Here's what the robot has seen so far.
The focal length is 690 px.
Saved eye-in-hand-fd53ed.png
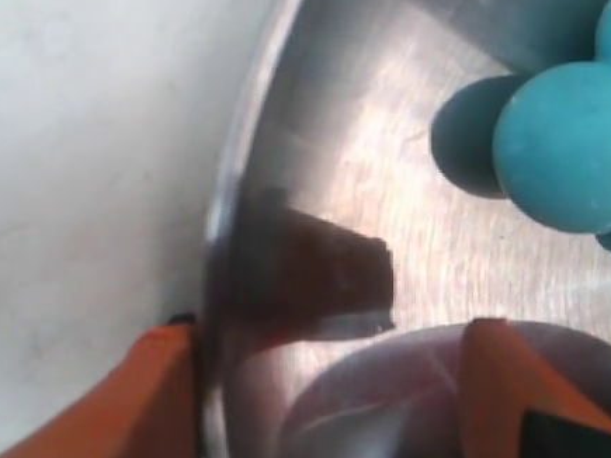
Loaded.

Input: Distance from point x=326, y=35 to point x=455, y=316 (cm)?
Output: 6.4
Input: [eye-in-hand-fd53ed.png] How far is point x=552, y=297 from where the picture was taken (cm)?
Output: 15.1
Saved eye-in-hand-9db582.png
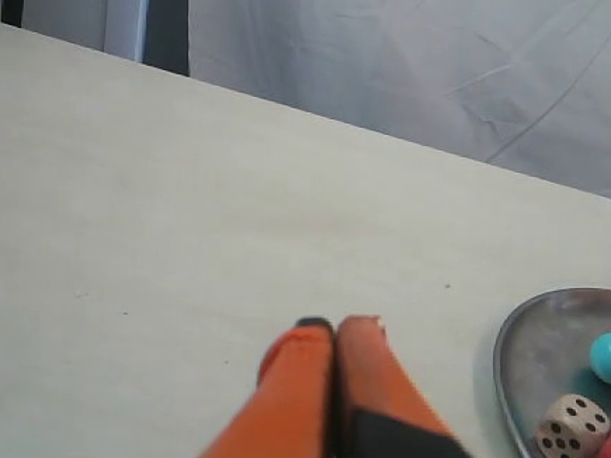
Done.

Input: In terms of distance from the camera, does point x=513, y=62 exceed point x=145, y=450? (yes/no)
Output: yes
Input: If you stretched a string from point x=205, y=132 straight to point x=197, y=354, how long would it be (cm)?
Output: 27.0
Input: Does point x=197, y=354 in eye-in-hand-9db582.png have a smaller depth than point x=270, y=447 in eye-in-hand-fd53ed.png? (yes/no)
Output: no
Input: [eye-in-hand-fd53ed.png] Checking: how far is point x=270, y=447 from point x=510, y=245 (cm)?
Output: 6.2
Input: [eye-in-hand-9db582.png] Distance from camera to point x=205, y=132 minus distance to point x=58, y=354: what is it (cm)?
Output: 24.2
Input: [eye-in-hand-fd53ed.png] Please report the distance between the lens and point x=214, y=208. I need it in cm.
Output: 10.7
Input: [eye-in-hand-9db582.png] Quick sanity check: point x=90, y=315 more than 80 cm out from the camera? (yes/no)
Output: no
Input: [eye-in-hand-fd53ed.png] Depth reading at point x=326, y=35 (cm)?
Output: 11.1
